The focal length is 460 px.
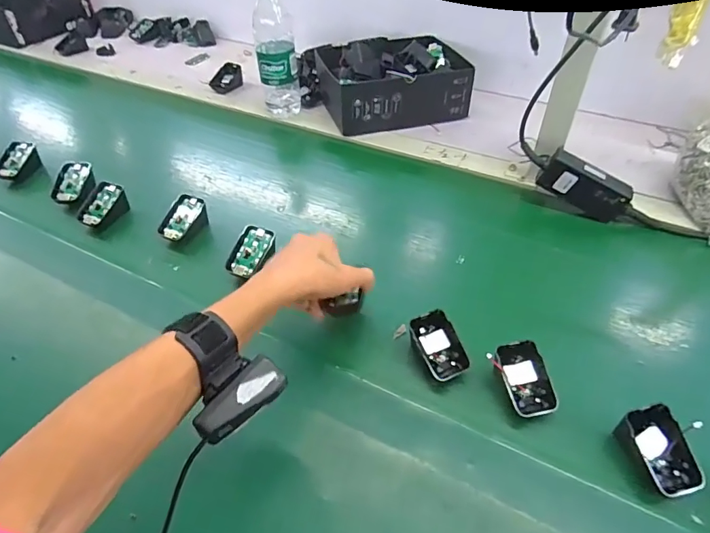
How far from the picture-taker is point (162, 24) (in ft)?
3.75

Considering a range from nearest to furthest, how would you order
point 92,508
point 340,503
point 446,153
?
point 92,508
point 340,503
point 446,153

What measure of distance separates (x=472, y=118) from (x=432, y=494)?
25.74 inches

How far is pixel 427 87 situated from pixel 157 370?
65.1cm

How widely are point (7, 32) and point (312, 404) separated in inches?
51.35

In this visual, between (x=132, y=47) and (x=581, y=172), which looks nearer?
(x=581, y=172)

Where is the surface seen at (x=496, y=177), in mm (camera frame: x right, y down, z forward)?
(218, -138, 706)

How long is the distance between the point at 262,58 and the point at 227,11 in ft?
1.54

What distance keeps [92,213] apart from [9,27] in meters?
0.85

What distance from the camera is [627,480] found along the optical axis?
40.3 cm

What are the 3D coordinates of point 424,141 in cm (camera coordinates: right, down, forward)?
(11.8, -21.2, 77.7)

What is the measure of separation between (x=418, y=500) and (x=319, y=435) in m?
0.10

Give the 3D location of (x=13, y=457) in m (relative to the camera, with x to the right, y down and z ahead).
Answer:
(-0.195, 0.109, 0.262)

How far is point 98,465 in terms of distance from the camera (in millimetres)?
272

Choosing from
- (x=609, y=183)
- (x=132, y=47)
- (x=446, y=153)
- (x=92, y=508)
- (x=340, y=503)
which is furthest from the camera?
(x=132, y=47)

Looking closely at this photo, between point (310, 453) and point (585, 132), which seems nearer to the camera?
point (310, 453)

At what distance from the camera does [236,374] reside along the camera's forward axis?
1.134 feet

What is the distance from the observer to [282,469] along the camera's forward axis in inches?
16.08

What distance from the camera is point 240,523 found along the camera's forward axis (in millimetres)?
383

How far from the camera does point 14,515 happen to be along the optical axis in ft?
0.78

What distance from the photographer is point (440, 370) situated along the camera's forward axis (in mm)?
468

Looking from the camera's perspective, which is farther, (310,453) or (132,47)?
(132,47)

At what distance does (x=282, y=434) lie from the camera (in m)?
0.42
